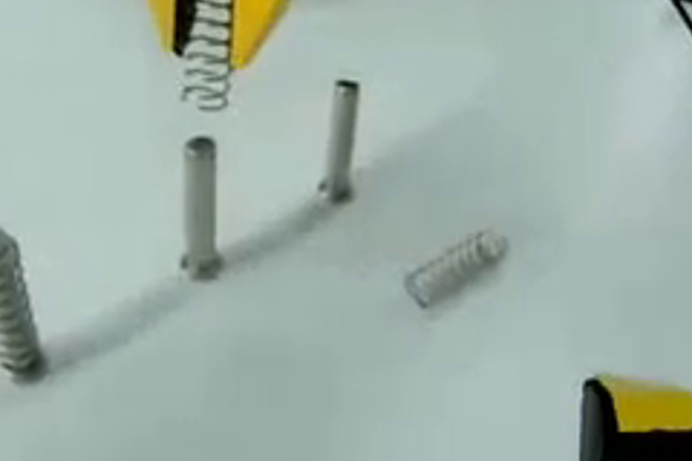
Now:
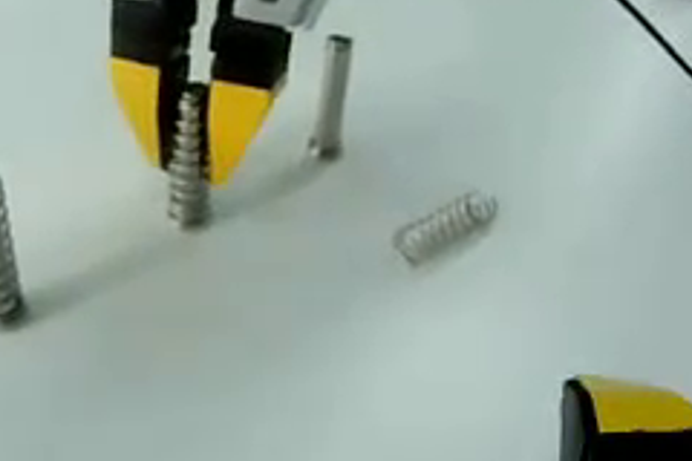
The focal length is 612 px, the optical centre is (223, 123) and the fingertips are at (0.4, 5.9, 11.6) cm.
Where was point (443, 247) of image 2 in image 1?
[454, 288]
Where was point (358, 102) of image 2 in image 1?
[367, 144]
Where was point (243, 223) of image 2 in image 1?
[256, 271]
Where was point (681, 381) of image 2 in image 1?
out of view
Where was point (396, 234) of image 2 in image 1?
[407, 277]
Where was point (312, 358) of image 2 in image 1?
[326, 403]
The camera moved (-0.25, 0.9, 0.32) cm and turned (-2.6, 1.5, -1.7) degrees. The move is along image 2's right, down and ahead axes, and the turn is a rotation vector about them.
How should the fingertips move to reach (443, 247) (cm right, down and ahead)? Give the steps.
Same point in image 1: (454, 288)
Lens distortion: too large to triangulate
Estimated depth ~ 23.2 cm
Right of the camera ~ 8.9 cm
Down from the camera ~ 5.0 cm
Offset = (right, down, depth) - fingertips = (8.9, 5.0, 23.2) - (0.4, 5.9, 11.6) = (8.5, -0.9, 11.6) cm
Is that point where the fingertips would close? no
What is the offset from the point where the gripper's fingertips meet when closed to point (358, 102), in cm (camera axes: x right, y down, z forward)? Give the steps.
Same point in image 1: (367, 144)
Lens distortion: too large to triangulate
Estimated depth ~ 34.4 cm
Right of the camera ~ 7.8 cm
Down from the camera ~ -1.2 cm
Offset = (right, down, depth) - fingertips = (7.8, -1.2, 34.4) - (0.4, 5.9, 11.6) = (7.4, -7.1, 22.8) cm
Is that point where the fingertips would close? no
